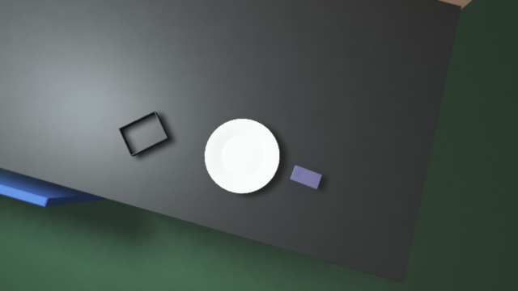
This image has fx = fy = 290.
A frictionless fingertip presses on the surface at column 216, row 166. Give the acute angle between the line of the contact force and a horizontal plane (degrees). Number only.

69

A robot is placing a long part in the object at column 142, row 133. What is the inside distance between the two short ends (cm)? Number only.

13.6

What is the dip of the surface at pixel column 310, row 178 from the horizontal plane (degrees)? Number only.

0

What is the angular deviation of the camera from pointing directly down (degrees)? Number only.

7

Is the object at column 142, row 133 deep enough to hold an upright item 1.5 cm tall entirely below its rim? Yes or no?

Yes

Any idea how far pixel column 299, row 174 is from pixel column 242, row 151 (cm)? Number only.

21.5

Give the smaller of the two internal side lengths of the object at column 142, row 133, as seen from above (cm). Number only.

10.5

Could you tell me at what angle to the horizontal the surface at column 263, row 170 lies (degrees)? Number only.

19

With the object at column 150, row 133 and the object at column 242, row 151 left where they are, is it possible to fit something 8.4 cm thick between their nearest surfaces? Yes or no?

Yes

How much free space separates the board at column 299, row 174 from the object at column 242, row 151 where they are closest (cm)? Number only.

5.7

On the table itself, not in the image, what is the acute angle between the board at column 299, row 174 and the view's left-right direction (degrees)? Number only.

21

